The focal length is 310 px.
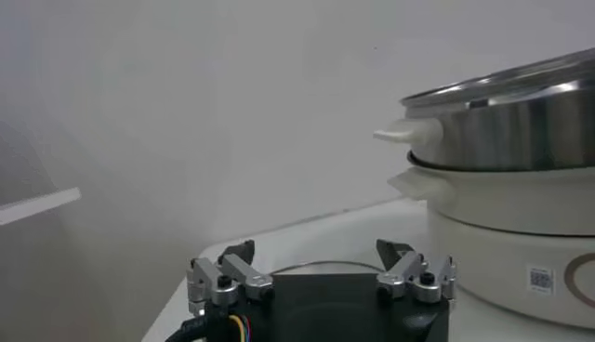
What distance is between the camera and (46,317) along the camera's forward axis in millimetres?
742

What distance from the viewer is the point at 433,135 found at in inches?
11.00

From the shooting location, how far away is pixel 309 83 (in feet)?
2.09

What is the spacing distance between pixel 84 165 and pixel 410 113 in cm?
68.0

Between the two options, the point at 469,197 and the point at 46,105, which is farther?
the point at 46,105

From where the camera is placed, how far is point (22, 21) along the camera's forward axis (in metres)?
0.60

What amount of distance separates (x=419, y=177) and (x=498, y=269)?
0.11 meters

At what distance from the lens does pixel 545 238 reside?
0.798ft

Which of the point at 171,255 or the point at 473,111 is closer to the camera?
the point at 473,111

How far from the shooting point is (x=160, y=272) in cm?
72.1

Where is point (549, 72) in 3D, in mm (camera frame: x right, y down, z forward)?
(178, -73, 214)

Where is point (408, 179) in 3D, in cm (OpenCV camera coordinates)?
(11.7, 0.4, 32.2)

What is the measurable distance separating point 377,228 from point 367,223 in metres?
0.03

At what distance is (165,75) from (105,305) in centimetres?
56.5

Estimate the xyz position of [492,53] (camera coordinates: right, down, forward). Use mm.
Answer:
(403, -254, 629)

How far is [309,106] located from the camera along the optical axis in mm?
646

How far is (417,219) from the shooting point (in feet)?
1.80

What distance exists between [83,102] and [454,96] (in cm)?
69.9

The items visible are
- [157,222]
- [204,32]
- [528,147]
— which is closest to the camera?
[528,147]

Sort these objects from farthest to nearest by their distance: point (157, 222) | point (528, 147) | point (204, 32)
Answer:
1. point (157, 222)
2. point (204, 32)
3. point (528, 147)

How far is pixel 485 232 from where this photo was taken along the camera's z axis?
27.6 centimetres

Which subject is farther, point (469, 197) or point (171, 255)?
point (171, 255)

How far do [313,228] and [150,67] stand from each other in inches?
18.58
